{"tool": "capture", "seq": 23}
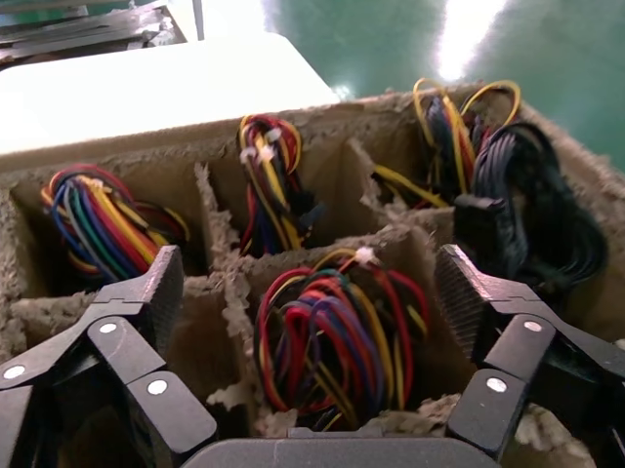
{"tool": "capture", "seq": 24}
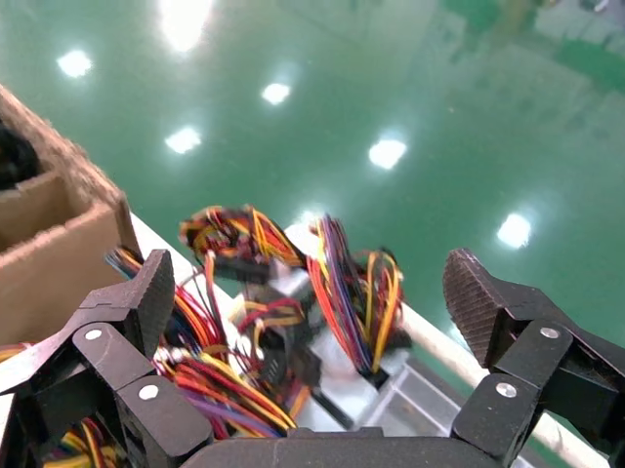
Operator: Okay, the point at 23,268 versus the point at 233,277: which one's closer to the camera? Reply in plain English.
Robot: The point at 23,268 is in front.
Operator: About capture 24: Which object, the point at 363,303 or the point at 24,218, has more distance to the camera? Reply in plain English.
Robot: The point at 24,218 sits farther back.
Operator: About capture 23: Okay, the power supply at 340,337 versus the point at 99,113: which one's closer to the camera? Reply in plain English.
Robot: The power supply at 340,337, it seems.
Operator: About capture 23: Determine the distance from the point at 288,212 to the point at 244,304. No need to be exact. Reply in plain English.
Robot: Approximately 4 centimeters.
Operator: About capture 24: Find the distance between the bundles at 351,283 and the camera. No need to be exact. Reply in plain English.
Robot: Roughly 33 centimeters from the viewpoint.
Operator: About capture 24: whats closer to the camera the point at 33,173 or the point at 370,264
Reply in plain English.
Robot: The point at 370,264, it seems.
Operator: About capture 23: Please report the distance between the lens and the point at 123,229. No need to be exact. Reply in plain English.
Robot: It's 17 centimeters away.
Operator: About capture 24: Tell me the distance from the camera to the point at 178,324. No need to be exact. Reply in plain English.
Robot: Maybe 26 centimeters.
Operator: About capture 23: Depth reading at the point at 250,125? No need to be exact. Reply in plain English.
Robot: The depth is 19 centimeters.
